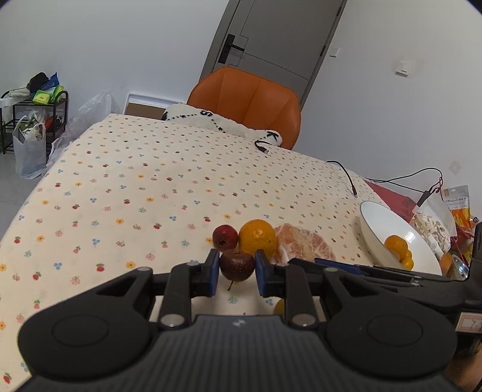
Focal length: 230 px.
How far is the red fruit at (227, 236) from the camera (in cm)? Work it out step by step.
Physical size ~ 2.4 cm
Endpoints: (213, 241), (237, 234)
Size in pixels = sqrt((237 - 213)**2 + (241 - 234)**2) = 25 px
Depth = focal length * physical size / size in pixels = 230 * 2.4 / 25 = 22.1 cm
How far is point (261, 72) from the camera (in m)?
1.51
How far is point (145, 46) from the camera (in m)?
1.19
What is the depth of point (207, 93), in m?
0.84
